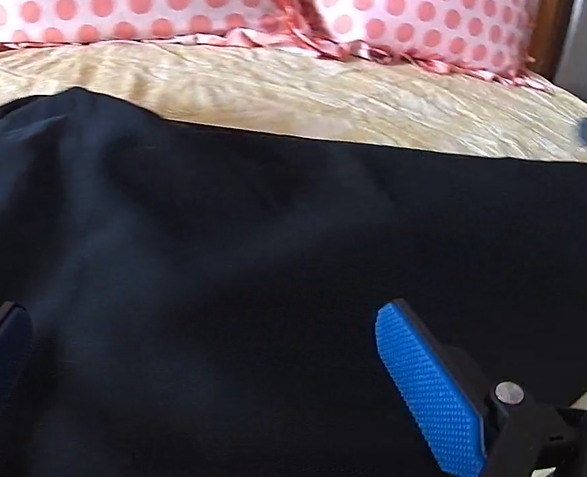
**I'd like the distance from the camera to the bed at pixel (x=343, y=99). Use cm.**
Somewhere near 37.7 centimeters.

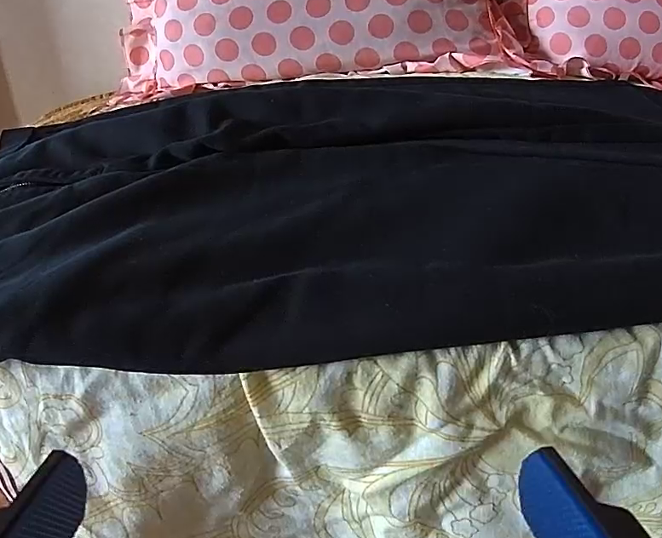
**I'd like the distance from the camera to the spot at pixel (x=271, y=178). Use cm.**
Somewhere near 29.4 centimeters.

